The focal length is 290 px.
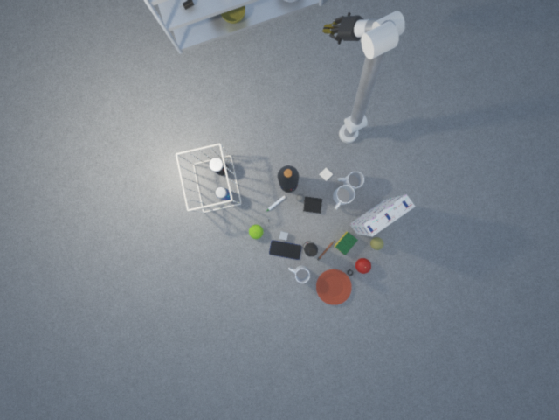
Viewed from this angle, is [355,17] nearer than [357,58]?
Yes

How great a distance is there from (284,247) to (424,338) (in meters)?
0.778

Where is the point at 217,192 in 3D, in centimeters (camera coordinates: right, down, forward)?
(-27.7, -7.9, 129.8)

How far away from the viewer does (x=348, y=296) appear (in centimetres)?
137.0

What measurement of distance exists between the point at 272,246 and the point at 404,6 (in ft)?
4.382

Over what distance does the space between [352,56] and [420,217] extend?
2.776 ft

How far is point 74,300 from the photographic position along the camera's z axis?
56.76 inches

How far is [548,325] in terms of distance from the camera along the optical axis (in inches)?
52.93

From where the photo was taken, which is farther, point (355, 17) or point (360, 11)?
point (360, 11)

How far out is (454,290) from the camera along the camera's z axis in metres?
1.368

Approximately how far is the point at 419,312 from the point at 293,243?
2.194ft

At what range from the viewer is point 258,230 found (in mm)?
1357

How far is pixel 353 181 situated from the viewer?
140.5 cm

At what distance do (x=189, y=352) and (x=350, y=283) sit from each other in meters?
0.841

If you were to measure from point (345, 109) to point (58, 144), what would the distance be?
4.734 feet

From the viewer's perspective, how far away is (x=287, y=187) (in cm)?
121.2

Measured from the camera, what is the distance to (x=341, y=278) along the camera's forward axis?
4.547 feet

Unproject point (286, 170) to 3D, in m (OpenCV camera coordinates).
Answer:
(0.028, -0.151, 1.111)

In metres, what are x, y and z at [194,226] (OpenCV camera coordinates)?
(-0.416, 0.079, 1.432)

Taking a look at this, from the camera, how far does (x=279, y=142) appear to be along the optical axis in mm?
1431
